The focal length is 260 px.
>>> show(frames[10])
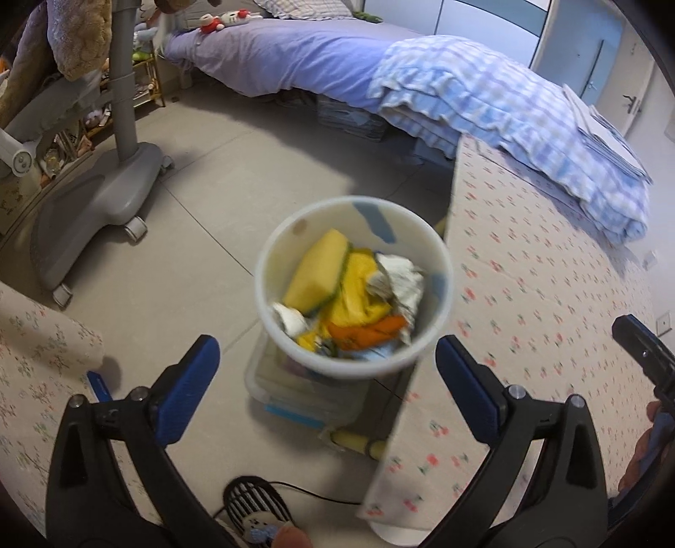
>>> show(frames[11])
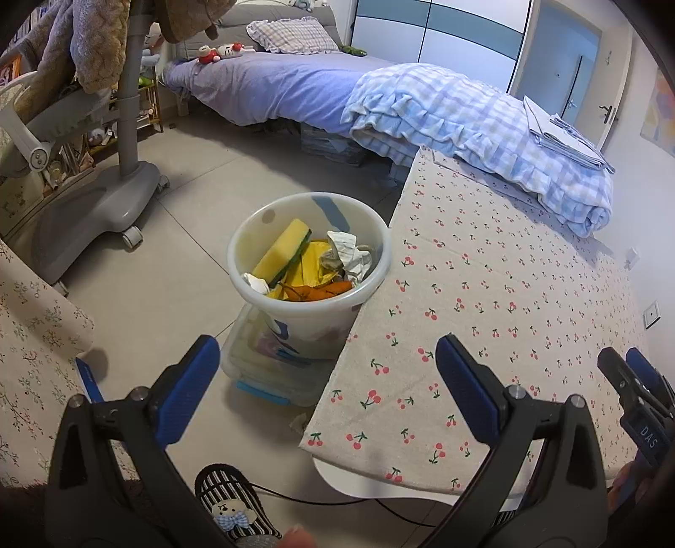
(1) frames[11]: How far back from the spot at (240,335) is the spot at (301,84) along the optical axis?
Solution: Along the optical axis, the spot at (301,84) is offset behind the spot at (240,335) by 29.4 cm.
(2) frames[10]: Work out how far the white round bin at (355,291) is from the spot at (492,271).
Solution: The real-world distance between the white round bin at (355,291) and the spot at (492,271) is approximately 15.7 cm.
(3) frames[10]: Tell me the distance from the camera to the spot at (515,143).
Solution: The camera's distance to the spot at (515,143) comes out to 34.8 cm.
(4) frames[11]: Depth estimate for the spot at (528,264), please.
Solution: Measured from the camera, the spot at (528,264) is 31.9 cm away.
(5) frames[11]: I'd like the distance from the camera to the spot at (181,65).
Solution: The spot at (181,65) sits 94.8 cm from the camera.
